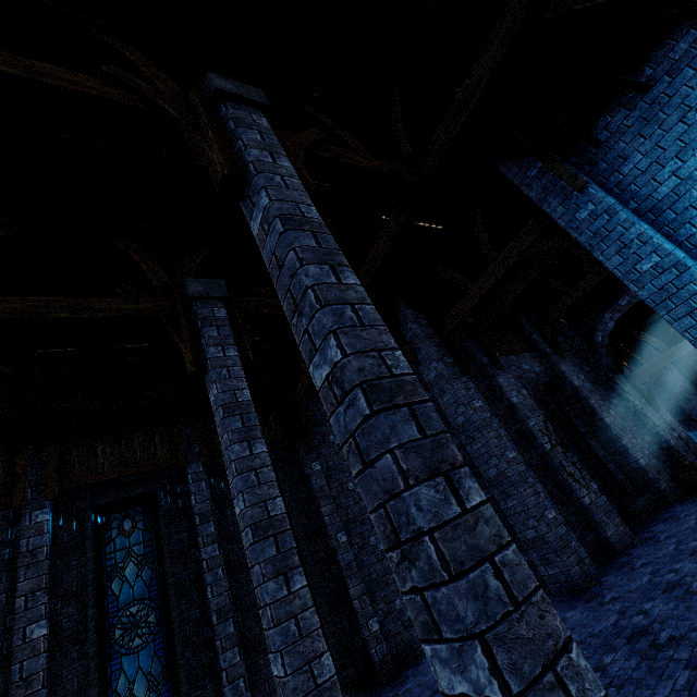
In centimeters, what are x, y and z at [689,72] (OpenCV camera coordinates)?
(545, -440, 556)

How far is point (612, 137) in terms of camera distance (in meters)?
6.46

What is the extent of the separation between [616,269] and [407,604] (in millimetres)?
6996

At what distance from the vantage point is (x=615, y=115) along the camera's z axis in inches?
252

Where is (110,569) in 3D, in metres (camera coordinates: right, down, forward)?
(-4.95, 4.59, 7.25)

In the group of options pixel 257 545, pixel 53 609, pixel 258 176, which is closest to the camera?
pixel 258 176

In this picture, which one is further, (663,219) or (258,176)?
(663,219)

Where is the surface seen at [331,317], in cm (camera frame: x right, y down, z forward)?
(-11, -20, 226)

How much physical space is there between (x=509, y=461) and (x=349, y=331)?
26.5ft

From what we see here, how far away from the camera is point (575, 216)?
6801 mm

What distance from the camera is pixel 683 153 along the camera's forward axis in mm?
5691

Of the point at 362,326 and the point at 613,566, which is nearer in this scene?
the point at 362,326

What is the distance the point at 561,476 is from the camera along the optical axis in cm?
923

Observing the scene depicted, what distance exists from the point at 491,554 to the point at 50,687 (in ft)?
28.0

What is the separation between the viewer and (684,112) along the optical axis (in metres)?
5.64

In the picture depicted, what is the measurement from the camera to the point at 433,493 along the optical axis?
5.64 feet

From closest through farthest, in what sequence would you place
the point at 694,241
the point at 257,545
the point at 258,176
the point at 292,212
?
1. the point at 292,212
2. the point at 258,176
3. the point at 257,545
4. the point at 694,241

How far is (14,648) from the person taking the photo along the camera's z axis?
5797 mm

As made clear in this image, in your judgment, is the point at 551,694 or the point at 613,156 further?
the point at 613,156

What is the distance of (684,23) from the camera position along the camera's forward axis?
557 centimetres

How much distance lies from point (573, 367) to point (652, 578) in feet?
26.7

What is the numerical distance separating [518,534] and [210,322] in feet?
27.4

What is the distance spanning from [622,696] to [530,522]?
426 centimetres
